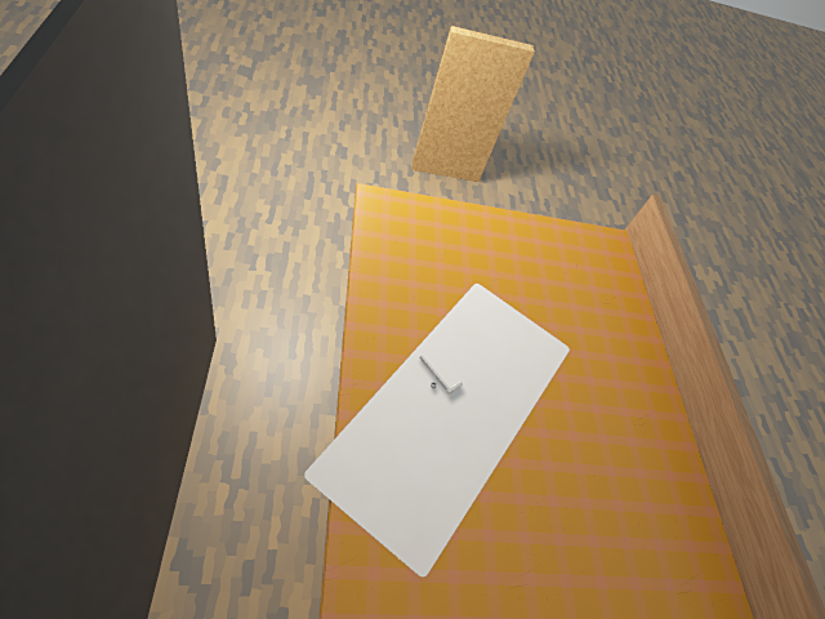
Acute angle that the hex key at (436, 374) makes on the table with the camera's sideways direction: 51 degrees
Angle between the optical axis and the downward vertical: 38 degrees
